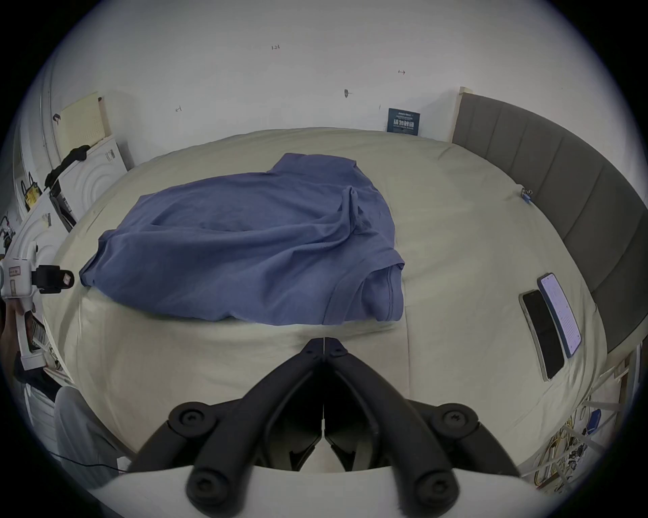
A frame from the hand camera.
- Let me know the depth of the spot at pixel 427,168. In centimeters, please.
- 41.3 centimeters.
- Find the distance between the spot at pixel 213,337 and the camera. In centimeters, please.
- 17.1 centimeters.
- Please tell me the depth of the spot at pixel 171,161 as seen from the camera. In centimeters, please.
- 64.0 centimeters.
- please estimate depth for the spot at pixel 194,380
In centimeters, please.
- 14.0 centimeters.
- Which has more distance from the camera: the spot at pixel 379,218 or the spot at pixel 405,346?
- The spot at pixel 379,218.
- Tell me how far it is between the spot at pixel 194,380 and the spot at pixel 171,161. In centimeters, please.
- 97.1 centimeters.
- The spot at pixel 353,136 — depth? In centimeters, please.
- 60.8 centimeters.
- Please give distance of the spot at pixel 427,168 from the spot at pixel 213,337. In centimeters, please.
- 55.4 centimeters.
